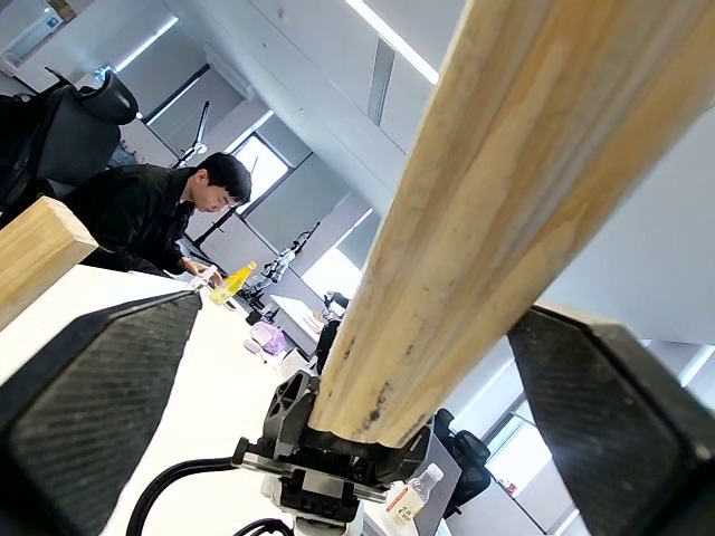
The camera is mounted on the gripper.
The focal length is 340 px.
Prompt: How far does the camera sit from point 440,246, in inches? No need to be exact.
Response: About 3 in.

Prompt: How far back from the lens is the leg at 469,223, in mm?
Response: About 66 mm.

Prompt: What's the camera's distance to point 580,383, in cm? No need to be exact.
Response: About 6 cm.

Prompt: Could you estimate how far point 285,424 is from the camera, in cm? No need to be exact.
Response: About 14 cm.

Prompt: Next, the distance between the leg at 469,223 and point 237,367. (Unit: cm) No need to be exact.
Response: About 93 cm.

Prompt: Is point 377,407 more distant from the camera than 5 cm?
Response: Yes.

